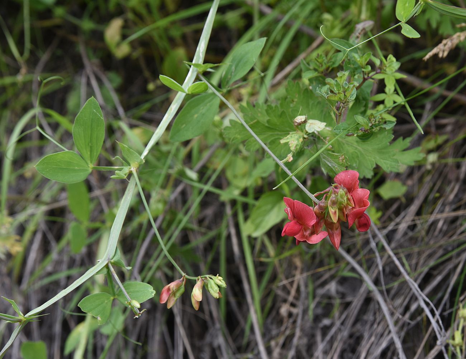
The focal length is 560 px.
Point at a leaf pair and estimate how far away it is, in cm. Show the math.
Location: (210, 102)
Endpoints: (170, 139), (262, 37)
Apparent span = √((262 − 170)² + (139 − 37)²) = 137 px
Real span ≈ 7.9 cm
Distance = focal length × real span / apparent span = 560 × 7.9 / 137 = 32.3 cm
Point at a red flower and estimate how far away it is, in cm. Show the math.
Location: (301, 222)
Endpoints: (285, 197), (314, 243)
Apparent span = √((314 − 285)² + (243 − 197)²) = 54 px
Real span ≈ 2.6 cm
Distance = focal length × real span / apparent span = 560 × 2.6 / 54 = 27.0 cm
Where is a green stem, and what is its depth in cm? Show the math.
Location: (259, 140)
Endpoints: (199, 74), (317, 202)
Apparent span = √((317 − 199)² + (202 − 74)²) = 174 px
Real span ≈ 8.7 cm
Distance = focal length × real span / apparent span = 560 × 8.7 / 174 = 28.0 cm
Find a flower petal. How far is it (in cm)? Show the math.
Location: (358, 205)
Endpoints: (349, 227), (365, 188)
Apparent span = √((365 − 349)² + (227 − 188)²) = 42 px
Real span ≈ 2.0 cm
Distance = focal length × real span / apparent span = 560 × 2.0 / 42 = 26.7 cm
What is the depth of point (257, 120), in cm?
31.5
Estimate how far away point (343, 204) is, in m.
0.256
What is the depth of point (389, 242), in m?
0.396
